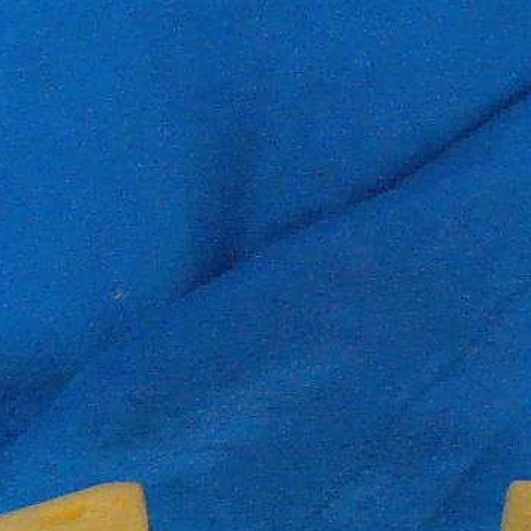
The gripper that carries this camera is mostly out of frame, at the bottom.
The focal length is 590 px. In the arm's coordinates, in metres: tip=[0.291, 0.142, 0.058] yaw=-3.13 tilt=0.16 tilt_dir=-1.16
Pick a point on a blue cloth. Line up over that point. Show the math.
Blue cloth: pixel (320, 238)
Going straight down, the gripper lands at: (332, 420)
Offset right in the picture: about -0.003 m
Offset up in the picture: about 0.037 m
Picture right, in the arm's axes = (cos(yaw), sin(yaw)) = (cos(-3.13), sin(-3.13)) = (-1.000, -0.012)
Picture up, in the arm's axes = (-sin(yaw), cos(yaw)) = (0.012, -1.000)
Move = offset right * picture right + offset up * picture up = -0.003 * (-1.000, -0.012) + 0.037 * (0.012, -1.000) = (0.003, -0.037) m
Target = tip + move = (0.291, 0.142) + (0.003, -0.037) = (0.294, 0.105) m
Distance to move = sqrt(0.003^2 + (-0.037)^2) = 0.037 m
Already lined up (within 0.02 m)? 0.037 >= 0.02, so no
